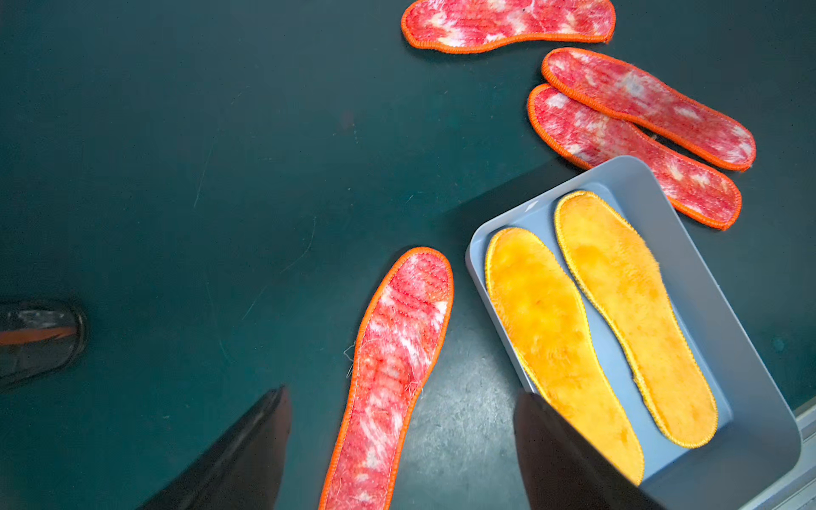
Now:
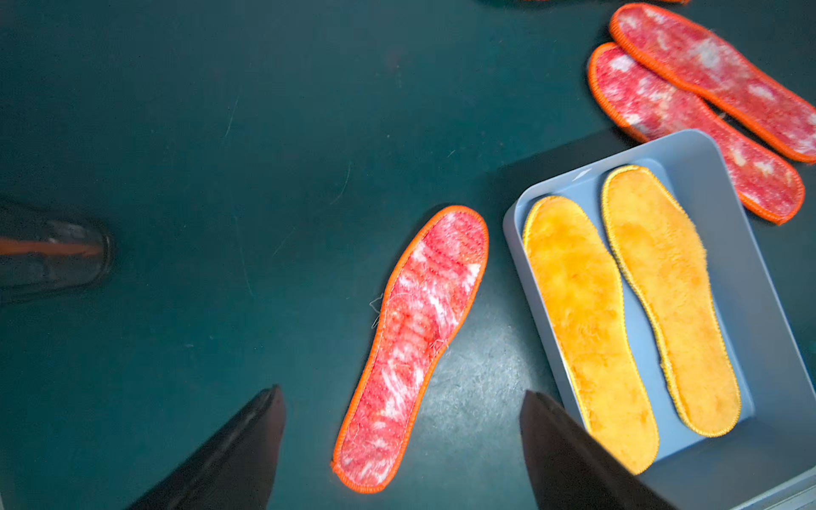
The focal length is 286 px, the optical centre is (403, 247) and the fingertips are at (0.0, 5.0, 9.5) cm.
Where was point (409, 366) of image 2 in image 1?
[387, 411]
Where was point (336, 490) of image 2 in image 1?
out of view
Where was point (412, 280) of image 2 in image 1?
[382, 324]
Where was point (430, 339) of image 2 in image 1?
[405, 382]
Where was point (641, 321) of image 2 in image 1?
[609, 338]
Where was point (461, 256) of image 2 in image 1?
[428, 296]
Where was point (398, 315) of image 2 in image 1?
[371, 362]
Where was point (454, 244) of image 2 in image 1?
[420, 285]
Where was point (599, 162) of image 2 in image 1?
[548, 192]
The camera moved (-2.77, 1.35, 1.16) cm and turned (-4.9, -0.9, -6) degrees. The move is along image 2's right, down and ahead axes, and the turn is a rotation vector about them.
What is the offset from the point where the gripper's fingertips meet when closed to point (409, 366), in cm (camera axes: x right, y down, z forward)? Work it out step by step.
In image 1: (387, 411)
Lens distortion: small
With the camera's turn undone = (387, 411) rotated by (4.9, 0.9, 6) degrees = (377, 378)
Parallax in x = 377 - 409 = -32 px
Pixels from centre = 377 - 403 = -26 px
Depth = (focal length × move right - pixels from centre × move ahead) / parallax = (286 × (-2.77) - (-26) × 1.16) / (-32) = (-792.22 - (-30.16)) / (-32) = -762.06 / (-32) = 23.8 cm
Right of the camera ≈ 0.5 cm
Down from the camera ≈ 9.3 cm
Offset = (right, down, depth) - fingertips = (0.5, 9.3, 23.8) - (0.0, 5.0, 9.5) = (0.5, 4.3, 14.3) cm
Between the fingers? no
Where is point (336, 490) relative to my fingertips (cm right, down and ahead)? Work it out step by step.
In image 1: out of view, so can't triangulate
Depth ≈ 24.1 cm
Right of the camera ≈ -5.6 cm
Down from the camera ≈ 19.2 cm
Offset = (right, down, depth) - fingertips = (-5.6, 19.2, 24.1) - (0.0, 5.0, 9.5) = (-5.6, 14.2, 14.6) cm
Between the fingers? no
